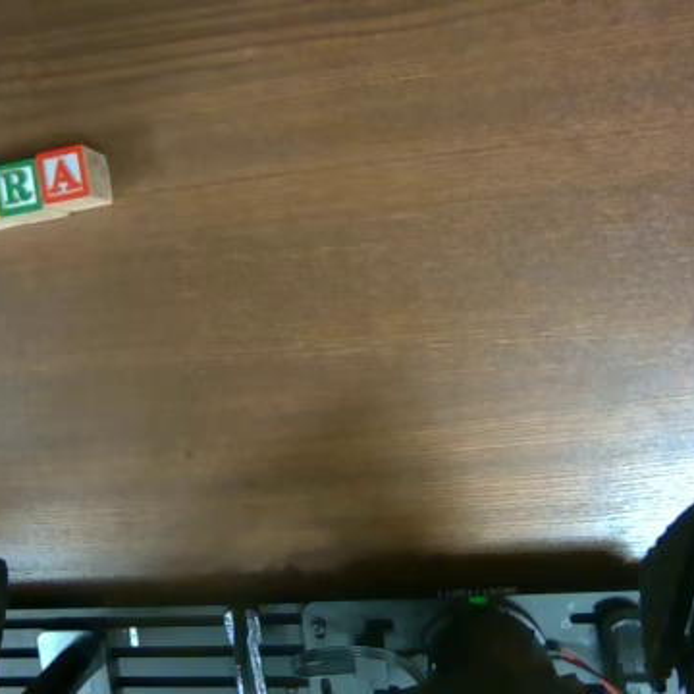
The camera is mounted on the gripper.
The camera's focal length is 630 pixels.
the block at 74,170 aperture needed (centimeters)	4
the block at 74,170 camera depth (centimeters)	36
